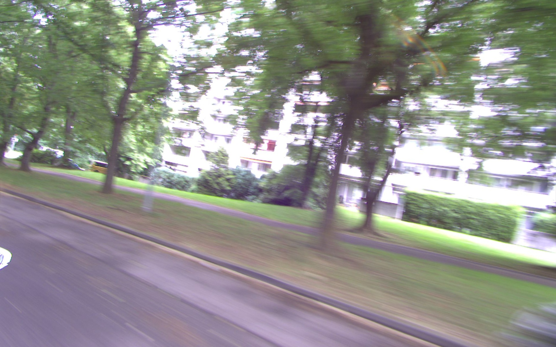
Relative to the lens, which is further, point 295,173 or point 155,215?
point 295,173

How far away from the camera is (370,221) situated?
42.7 feet

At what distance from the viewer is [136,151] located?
3480 centimetres

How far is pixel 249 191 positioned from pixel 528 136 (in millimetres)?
20643

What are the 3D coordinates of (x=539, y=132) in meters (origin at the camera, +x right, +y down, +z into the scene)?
(9.86, -1.80, 10.85)

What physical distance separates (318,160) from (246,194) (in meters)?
9.11

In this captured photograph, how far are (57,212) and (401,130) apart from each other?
507 inches

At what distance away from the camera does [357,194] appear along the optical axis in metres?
33.3

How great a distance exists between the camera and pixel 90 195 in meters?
10.5

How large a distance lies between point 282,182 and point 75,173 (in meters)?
16.8

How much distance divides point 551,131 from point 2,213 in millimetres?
16648

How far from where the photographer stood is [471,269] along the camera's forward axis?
8095mm

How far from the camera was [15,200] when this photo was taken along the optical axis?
8.01m

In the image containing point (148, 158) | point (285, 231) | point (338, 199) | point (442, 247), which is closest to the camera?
point (338, 199)

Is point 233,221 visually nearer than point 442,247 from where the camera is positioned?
Yes

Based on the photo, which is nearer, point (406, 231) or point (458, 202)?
point (406, 231)

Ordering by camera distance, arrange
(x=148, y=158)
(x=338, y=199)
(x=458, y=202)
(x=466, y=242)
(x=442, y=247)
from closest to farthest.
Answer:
(x=338, y=199) → (x=442, y=247) → (x=466, y=242) → (x=458, y=202) → (x=148, y=158)

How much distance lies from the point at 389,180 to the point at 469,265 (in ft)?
15.8

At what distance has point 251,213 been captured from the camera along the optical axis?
1490cm

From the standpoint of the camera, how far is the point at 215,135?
141 feet

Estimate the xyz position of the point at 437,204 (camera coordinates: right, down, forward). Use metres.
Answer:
(11.91, 1.67, 21.55)

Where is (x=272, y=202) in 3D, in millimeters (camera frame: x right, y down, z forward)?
(-492, 1642, 22667)

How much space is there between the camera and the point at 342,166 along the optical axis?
20.8 ft
